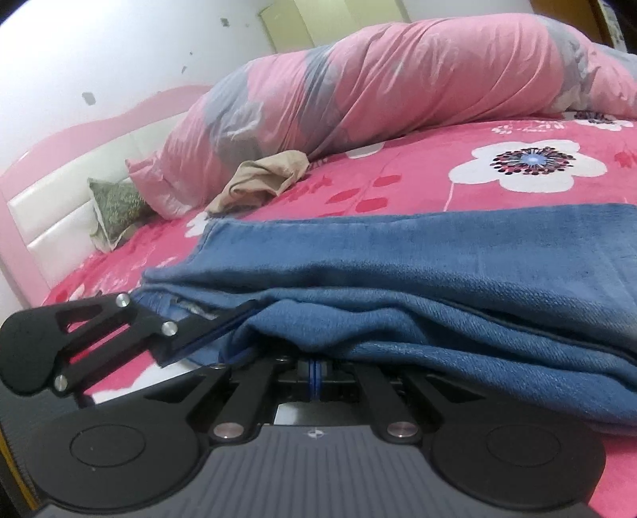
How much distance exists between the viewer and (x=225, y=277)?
0.590 ft

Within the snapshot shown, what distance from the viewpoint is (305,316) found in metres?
0.11

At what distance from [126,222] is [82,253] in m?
0.26

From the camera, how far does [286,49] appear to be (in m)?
1.80

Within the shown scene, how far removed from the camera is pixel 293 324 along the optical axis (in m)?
0.11

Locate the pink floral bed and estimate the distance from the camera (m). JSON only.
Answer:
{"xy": [398, 191], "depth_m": 0.376}

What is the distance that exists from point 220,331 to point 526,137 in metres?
0.55

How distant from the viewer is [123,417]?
0.169 ft

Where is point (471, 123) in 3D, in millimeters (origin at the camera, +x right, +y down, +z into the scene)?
(333, -322, 518)

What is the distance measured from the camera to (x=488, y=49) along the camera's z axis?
39.6 centimetres

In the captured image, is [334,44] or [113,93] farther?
[113,93]

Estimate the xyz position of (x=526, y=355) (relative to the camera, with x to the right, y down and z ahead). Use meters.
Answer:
(0.079, 0.031, 0.088)

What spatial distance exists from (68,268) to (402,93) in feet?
3.77

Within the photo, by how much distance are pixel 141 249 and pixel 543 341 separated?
78.5 cm

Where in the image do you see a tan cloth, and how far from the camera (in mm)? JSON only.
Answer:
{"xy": [262, 179], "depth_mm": 558}

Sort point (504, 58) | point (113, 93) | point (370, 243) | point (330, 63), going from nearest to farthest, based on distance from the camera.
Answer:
point (370, 243) < point (504, 58) < point (330, 63) < point (113, 93)

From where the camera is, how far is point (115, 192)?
2.702 ft

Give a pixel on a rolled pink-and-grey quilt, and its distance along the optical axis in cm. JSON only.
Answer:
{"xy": [398, 91], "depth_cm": 51.6}

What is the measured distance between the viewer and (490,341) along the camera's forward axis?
9.0 centimetres

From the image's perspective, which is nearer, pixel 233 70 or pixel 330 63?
pixel 330 63
